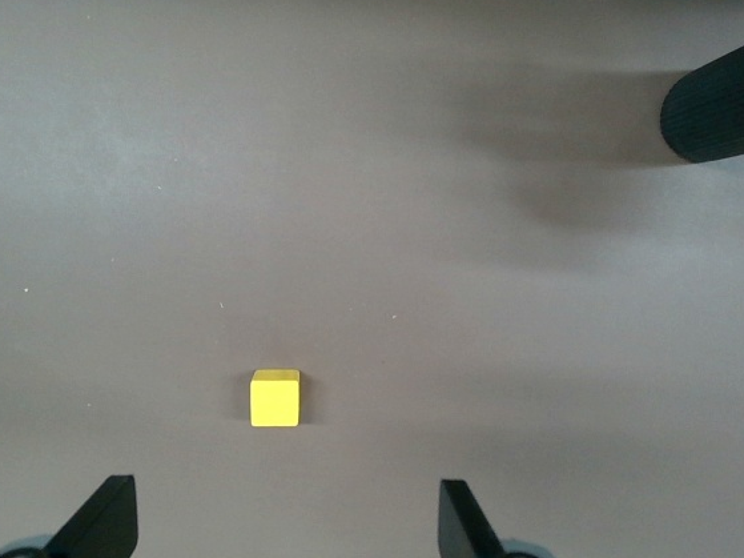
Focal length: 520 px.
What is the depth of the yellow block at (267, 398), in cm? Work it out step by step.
Real span ≈ 5.3 cm
Edge pixels: (249, 398), (301, 398)
Span in pixels = 301 - 249 = 52 px
Distance = focal length * real span / span in pixels = 520 * 5.3 / 52 = 53.0 cm
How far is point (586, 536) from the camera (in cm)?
59.7
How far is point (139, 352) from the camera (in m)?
0.578
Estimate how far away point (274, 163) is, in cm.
54.8
